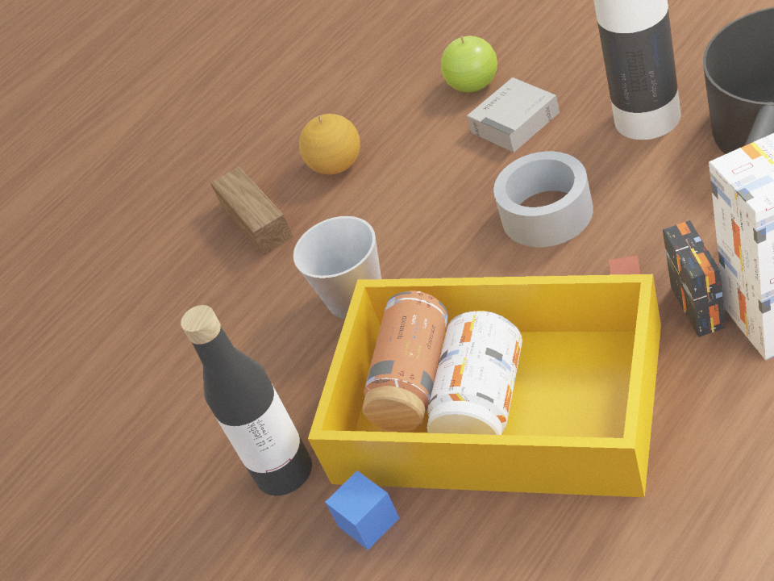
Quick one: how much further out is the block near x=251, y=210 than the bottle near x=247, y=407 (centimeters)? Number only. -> 34.1
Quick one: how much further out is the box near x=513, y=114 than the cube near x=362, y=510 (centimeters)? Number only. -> 34.6
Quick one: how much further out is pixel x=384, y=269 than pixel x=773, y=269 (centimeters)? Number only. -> 30.3
